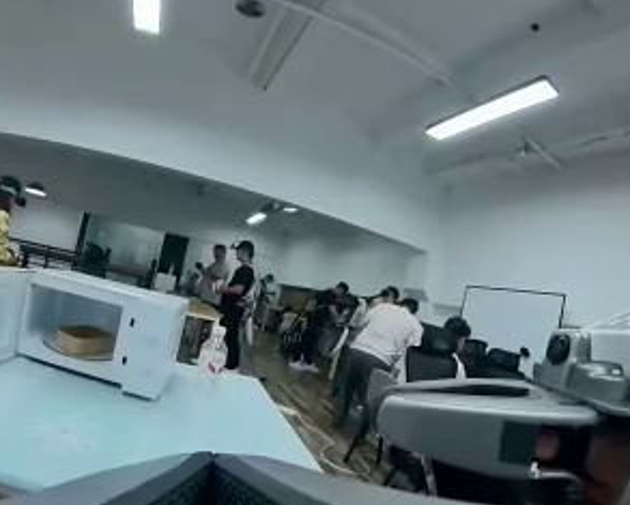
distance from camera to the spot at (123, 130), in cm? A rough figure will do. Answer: roughly 291cm
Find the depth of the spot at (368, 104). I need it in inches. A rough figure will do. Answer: roughly 151in
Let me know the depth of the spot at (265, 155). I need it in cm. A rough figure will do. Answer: roughly 362cm
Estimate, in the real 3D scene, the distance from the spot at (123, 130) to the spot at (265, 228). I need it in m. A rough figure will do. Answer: roughly 2.97m
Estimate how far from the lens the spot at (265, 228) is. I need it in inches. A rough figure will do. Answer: roughly 217in
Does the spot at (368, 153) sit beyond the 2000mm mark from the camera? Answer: yes
